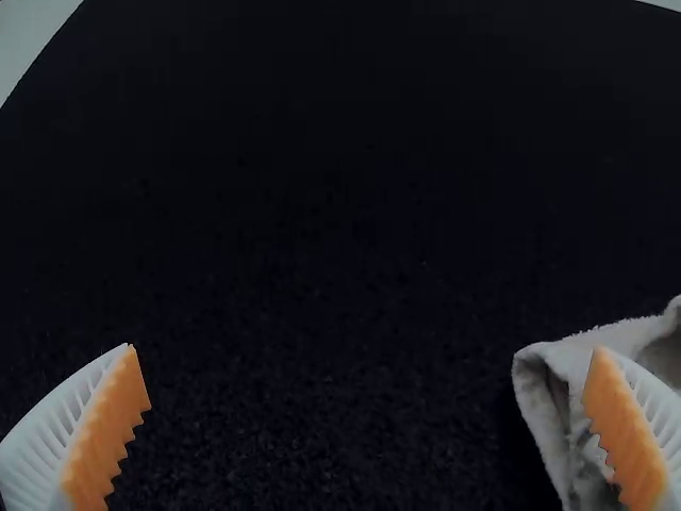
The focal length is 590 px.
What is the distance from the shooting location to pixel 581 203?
282 millimetres

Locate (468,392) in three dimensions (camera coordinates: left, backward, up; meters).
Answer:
(-0.034, -0.197, -0.044)

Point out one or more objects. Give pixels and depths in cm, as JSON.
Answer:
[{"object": "towel", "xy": [555, 368], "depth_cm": 17.8}]

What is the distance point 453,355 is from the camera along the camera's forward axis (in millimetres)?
209

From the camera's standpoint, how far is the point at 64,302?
8.26 inches

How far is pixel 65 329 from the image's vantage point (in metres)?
0.200

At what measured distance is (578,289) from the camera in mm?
238

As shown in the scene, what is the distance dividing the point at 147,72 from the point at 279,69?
9.4 centimetres

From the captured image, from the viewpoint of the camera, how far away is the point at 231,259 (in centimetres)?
23.5

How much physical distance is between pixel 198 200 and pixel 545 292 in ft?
0.524

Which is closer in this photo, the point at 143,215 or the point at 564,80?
the point at 143,215

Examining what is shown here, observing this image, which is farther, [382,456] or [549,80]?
[549,80]

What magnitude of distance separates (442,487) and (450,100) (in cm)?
24.6

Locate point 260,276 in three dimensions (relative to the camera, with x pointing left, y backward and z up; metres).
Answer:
(0.044, -0.229, -0.004)

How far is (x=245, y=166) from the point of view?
0.923 feet

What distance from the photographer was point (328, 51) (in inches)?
15.27

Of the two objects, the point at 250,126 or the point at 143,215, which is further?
the point at 250,126

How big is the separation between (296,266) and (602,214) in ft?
0.512
